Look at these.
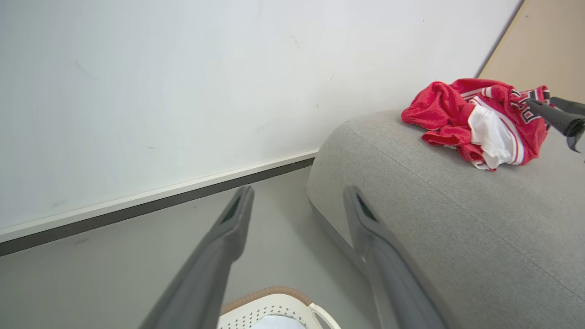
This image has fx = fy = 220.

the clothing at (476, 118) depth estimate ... 39.9 centimetres
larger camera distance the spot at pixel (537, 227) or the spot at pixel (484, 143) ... the spot at pixel (484, 143)
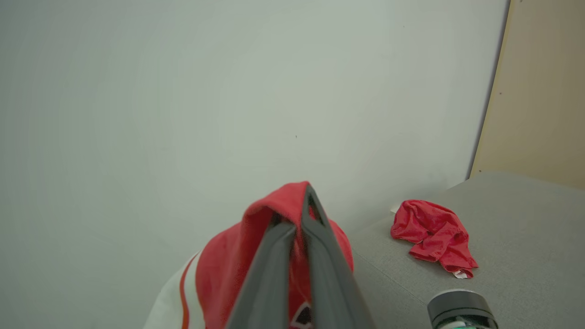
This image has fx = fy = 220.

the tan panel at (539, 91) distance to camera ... 105.2 centimetres
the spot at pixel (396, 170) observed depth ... 104.6 centimetres
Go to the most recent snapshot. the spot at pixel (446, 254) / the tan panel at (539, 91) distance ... 120.8 centimetres
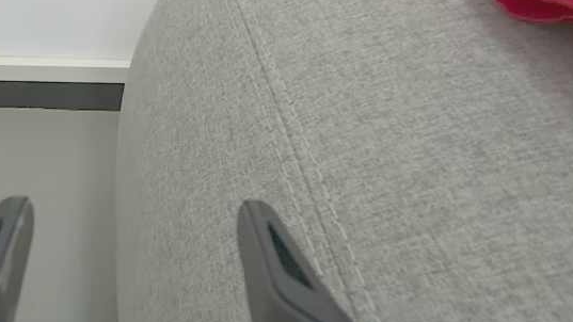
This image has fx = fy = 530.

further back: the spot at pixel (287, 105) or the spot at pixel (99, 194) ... the spot at pixel (99, 194)
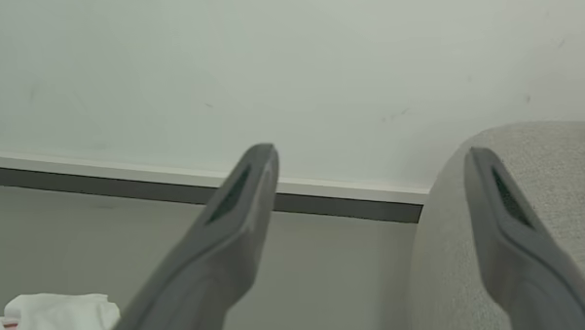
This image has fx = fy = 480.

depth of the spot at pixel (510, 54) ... 62.0 centimetres
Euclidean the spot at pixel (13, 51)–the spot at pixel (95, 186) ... 25.1 centimetres
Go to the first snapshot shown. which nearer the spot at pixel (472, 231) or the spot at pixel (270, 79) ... the spot at pixel (472, 231)
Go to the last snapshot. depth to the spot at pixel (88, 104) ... 80.3 centimetres
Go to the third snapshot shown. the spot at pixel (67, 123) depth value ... 59.3 centimetres
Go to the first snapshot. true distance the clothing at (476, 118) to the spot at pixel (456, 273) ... 27.6 centimetres
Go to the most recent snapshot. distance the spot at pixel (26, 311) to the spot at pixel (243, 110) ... 39.6 centimetres
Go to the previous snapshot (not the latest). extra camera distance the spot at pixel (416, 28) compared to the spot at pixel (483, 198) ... 4.8 centimetres
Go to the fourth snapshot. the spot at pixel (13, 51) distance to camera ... 77.4 centimetres
